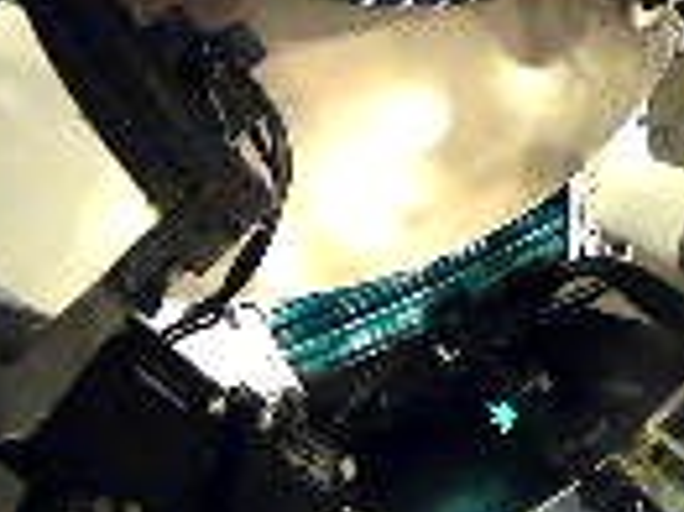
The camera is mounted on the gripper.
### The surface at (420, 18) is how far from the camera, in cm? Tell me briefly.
Depth: 18.3 centimetres.

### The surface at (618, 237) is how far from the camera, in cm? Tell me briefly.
Depth: 36.3 centimetres.

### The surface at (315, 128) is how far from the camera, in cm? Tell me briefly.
Depth: 20.0 centimetres.

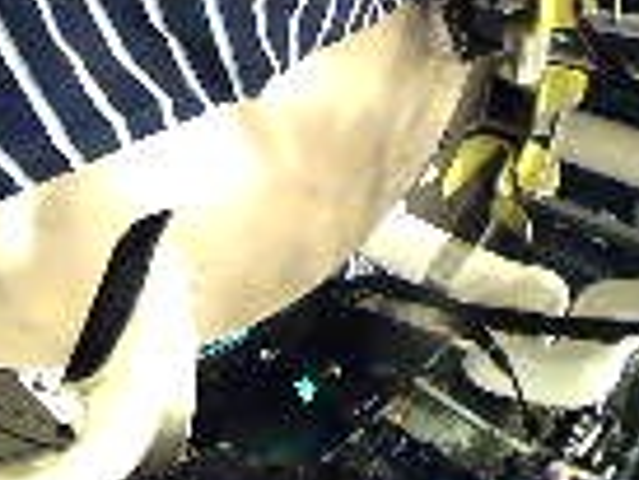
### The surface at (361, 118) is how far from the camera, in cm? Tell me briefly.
Depth: 33.8 centimetres.

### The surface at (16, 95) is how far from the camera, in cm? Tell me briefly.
Depth: 9.7 centimetres.

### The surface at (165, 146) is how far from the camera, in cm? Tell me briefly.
Depth: 20.2 centimetres.

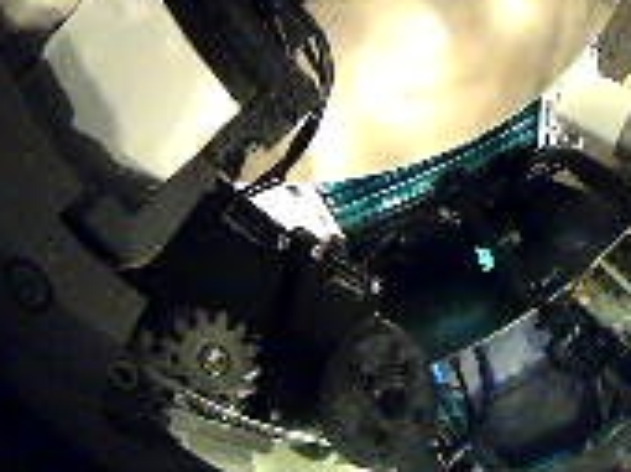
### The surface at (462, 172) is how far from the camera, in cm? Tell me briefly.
Depth: 36.0 centimetres.

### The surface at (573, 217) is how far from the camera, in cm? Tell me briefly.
Depth: 32.3 centimetres.

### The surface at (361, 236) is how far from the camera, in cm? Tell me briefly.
Depth: 42.3 centimetres.

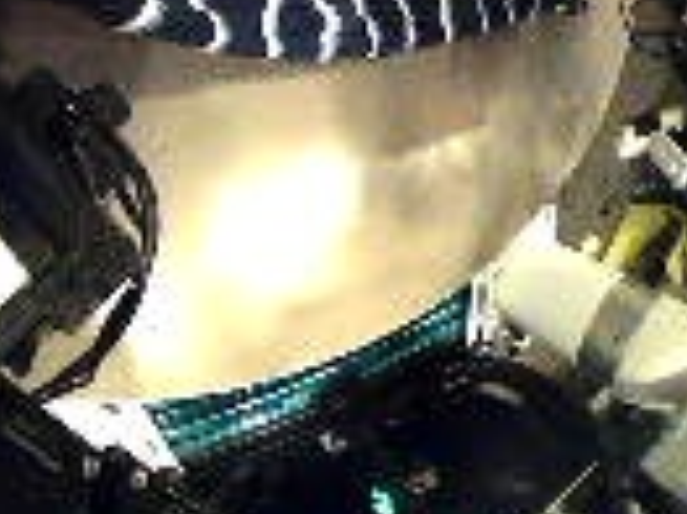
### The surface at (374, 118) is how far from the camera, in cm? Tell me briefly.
Depth: 20.2 centimetres.

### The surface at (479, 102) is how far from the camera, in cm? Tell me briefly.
Depth: 23.9 centimetres.

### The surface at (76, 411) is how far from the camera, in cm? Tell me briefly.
Depth: 24.1 centimetres.

